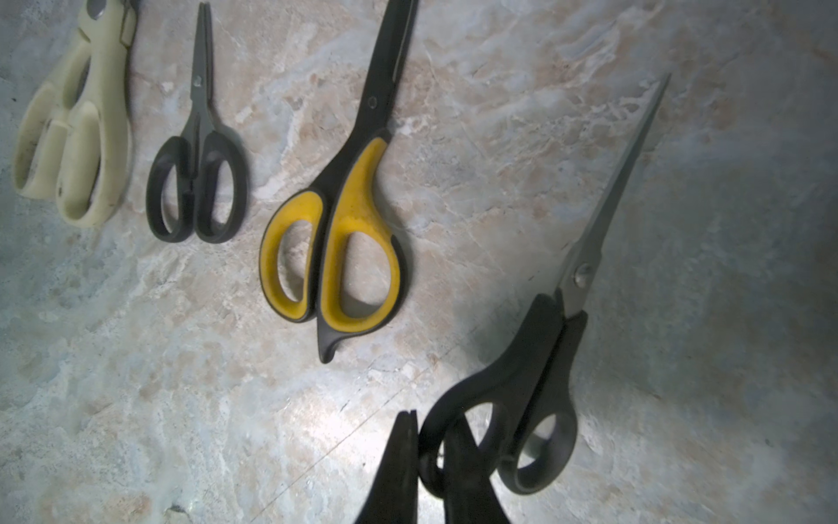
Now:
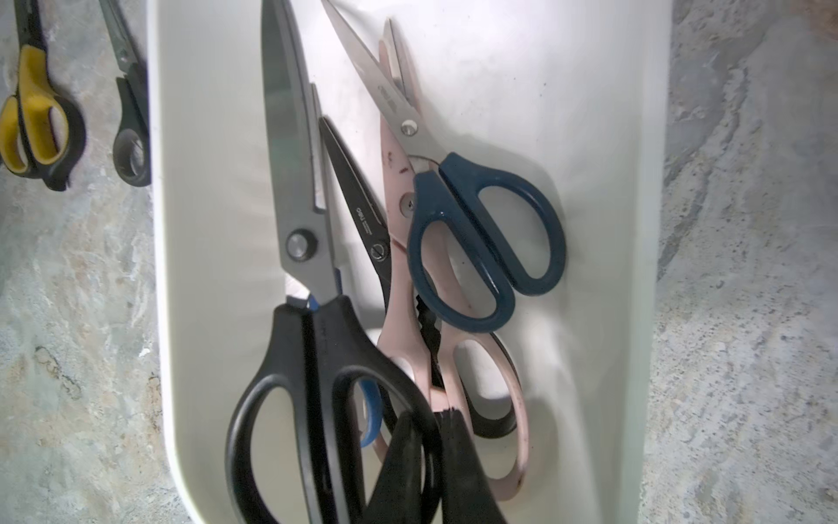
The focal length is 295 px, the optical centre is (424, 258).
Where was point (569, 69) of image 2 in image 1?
out of view
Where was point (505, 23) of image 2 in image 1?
out of view
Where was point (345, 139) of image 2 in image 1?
out of view
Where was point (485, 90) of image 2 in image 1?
out of view
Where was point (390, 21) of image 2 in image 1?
out of view
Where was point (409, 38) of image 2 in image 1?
out of view
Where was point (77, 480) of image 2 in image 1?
out of view
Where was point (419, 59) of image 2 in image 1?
out of view
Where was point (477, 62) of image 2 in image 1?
out of view
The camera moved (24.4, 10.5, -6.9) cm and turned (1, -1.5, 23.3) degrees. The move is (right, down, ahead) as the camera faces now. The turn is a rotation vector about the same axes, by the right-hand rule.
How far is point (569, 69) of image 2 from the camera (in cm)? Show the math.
Match in image 1: out of view, so can't triangulate
Estimated depth ≈ 12.7 cm
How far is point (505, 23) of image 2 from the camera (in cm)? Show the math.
Match in image 1: out of view, so can't triangulate
Estimated depth ≈ 13.2 cm
